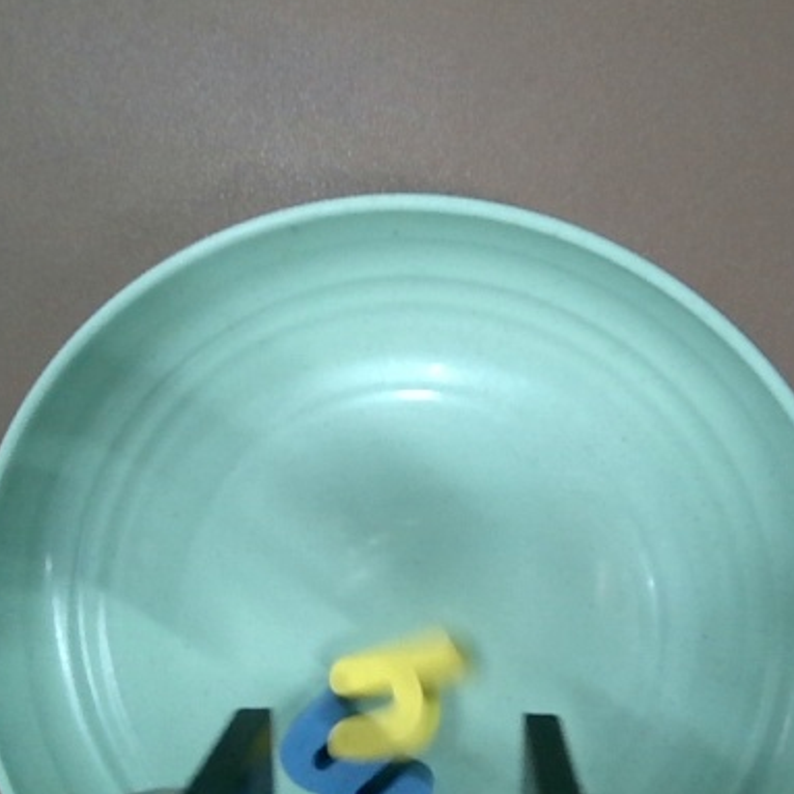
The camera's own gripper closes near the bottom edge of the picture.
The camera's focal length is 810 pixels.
> sideways offset the green plate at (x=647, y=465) vs gripper
Use centimeters.
5.6 to the right
> What depth does the camera see the green plate at? Use centimeters.
18.3
> Q: Based on the wrist camera image, which vertical direction must the end effector shift to point directly at the green plate?
up
